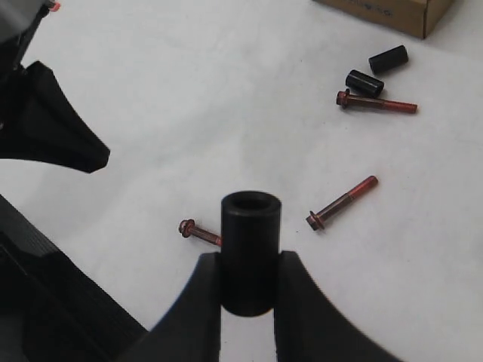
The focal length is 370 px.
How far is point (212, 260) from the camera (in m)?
0.108
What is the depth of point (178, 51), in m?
0.513
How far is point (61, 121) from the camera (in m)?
0.241
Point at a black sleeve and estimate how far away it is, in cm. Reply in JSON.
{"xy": [250, 222], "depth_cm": 10.2}
